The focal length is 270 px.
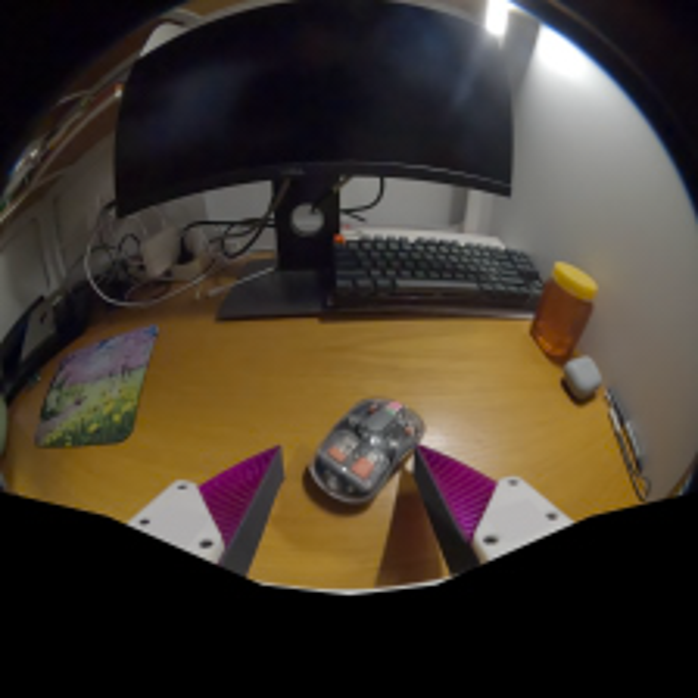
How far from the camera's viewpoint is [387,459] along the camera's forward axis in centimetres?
16.9

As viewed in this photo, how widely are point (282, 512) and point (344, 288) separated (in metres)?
0.25

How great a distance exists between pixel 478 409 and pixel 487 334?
0.443ft

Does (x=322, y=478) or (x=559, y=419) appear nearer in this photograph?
(x=322, y=478)

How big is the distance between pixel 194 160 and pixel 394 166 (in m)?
0.24

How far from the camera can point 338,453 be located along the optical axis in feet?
0.55

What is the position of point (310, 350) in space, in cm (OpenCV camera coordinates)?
(-4.4, 0.3, 30.6)

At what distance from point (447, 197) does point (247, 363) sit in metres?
0.56

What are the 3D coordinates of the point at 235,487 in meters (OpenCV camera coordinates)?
(-0.052, 0.063, 0.104)

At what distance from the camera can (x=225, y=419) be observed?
231 mm

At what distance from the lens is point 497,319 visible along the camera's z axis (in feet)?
1.20

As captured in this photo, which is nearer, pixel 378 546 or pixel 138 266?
pixel 378 546

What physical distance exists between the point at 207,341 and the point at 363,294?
0.682ft

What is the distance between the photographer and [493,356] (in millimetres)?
302

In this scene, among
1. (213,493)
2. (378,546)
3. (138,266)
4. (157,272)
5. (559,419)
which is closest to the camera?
(213,493)

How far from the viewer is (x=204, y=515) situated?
7.6cm

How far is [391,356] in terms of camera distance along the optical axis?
0.30 meters

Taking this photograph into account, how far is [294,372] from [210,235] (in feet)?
1.38

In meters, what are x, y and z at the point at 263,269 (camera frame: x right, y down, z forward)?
(-0.151, -0.138, 0.449)

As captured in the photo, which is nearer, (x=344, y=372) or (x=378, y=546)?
(x=378, y=546)

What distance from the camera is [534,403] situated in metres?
0.24

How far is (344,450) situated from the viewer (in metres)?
0.17

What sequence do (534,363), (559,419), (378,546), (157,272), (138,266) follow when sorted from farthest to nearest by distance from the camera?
(138,266), (157,272), (534,363), (559,419), (378,546)
